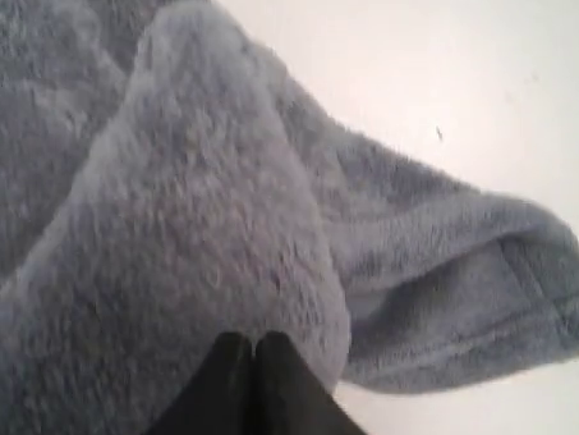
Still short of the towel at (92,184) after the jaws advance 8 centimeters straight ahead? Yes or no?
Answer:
no
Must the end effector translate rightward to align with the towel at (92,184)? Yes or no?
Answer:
no
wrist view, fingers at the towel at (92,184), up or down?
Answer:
up
